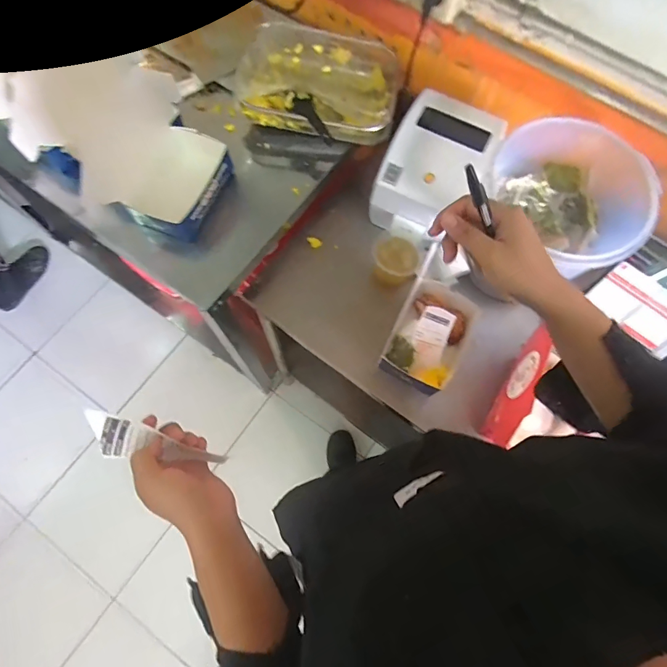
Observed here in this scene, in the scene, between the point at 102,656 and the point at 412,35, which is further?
the point at 102,656

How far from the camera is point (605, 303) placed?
29.37 inches

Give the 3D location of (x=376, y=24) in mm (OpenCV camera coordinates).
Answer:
(85, -615, 806)

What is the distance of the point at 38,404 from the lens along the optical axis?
1448mm

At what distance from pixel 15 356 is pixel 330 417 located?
3.907 ft

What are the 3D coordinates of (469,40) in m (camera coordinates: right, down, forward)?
(0.246, -0.530, 0.732)

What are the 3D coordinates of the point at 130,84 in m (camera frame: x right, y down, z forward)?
(-0.342, -0.420, 0.680)

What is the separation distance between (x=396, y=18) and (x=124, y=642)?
1874 mm

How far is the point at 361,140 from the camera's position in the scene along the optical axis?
0.760 meters

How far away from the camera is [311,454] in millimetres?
1422

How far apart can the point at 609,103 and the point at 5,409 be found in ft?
6.309

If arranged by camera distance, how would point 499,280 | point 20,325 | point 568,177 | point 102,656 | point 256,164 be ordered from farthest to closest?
1. point 20,325
2. point 102,656
3. point 256,164
4. point 568,177
5. point 499,280

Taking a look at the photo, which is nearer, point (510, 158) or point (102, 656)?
point (510, 158)

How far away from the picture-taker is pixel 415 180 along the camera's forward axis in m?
0.700

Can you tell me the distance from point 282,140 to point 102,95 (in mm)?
316

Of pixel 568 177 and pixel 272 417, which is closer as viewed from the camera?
pixel 568 177

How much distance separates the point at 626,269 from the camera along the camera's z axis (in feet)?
2.317

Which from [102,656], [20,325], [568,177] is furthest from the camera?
[20,325]

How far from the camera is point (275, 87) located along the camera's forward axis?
0.753m

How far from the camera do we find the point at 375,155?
2.558ft

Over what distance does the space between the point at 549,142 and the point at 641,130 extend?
0.143m

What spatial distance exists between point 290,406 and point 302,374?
0.668ft

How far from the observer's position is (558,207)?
75.3 cm
